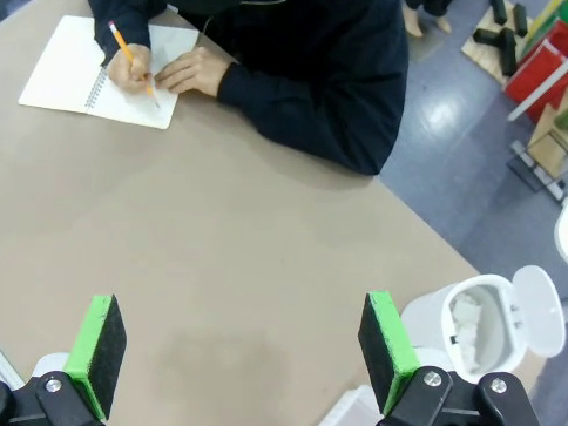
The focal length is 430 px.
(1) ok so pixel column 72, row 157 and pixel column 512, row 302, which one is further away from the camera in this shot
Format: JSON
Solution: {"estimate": "pixel column 72, row 157"}
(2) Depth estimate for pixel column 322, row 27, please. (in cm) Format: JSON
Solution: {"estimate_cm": 60.2}
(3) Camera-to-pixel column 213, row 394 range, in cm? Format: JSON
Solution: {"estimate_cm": 53.2}
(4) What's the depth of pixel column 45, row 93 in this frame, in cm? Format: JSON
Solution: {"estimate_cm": 63.5}
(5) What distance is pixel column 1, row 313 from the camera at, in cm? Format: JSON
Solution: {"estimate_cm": 51.5}
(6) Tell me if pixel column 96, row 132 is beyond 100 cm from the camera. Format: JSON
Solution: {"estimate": false}
